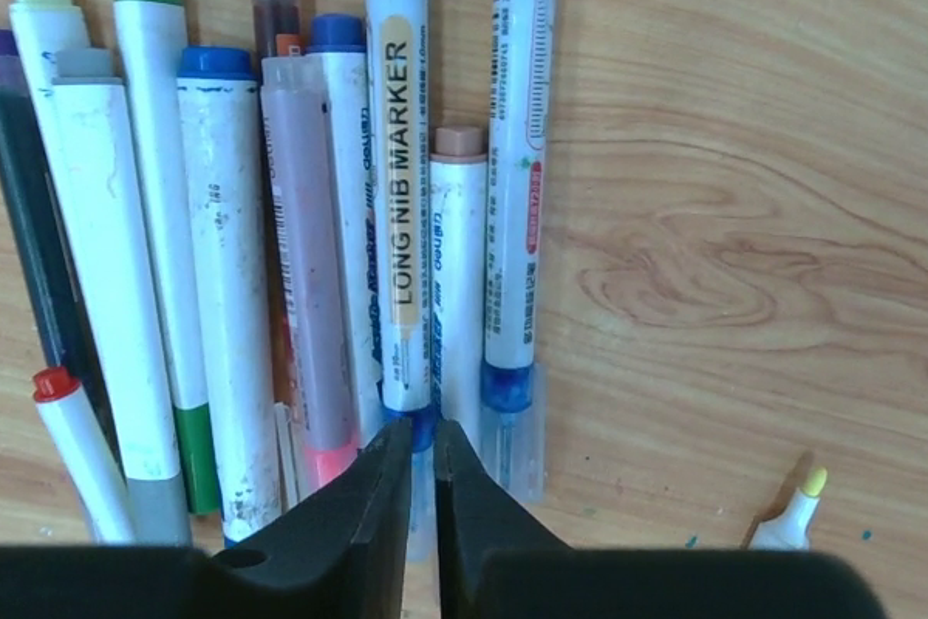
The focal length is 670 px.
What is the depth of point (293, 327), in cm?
14.0
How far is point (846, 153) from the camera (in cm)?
14.1
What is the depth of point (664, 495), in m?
0.17
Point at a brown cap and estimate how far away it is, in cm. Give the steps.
Position in the image: (458, 141)
Edges: (433, 144), (484, 144)
Size in pixels = 484 - 433 = 51 px
Real size ≈ 1.0 cm
Distance = focal length * real size / size in pixels = 670 * 1.0 / 51 = 13.1 cm
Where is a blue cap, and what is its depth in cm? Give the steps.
Position in the image: (217, 64)
Edges: (181, 63), (251, 63)
Size in pixels = 251 - 181 = 70 px
Real size ≈ 1.3 cm
Distance = focal length * real size / size in pixels = 670 * 1.3 / 70 = 12.4 cm
